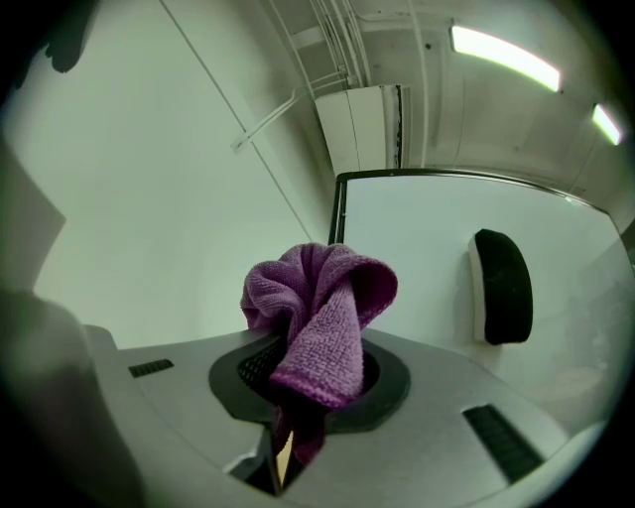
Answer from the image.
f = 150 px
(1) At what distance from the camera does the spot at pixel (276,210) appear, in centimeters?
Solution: 81.0 centimeters
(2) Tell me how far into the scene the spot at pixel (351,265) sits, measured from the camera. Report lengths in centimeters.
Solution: 8.6 centimeters
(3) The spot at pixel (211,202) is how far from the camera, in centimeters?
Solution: 44.6 centimeters
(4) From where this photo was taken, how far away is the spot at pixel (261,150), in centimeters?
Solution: 66.9 centimeters
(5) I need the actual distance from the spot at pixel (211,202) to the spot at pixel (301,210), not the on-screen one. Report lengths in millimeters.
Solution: 682 millimeters
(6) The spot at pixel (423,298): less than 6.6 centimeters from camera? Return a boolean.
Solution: false
